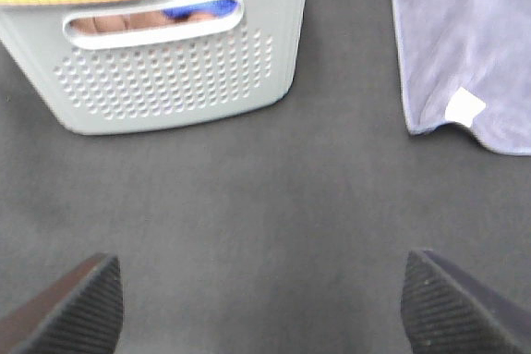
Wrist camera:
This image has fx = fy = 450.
Question: If the end effector travels 70 cm straight along where it's pointed, does it stop short of the small white tag at (464, 105)?
a: Yes b: No
Answer: b: No

Question: Is the small white tag at (464, 105) leftward or rightward of the gripper?
a: right b: left
Answer: a: right

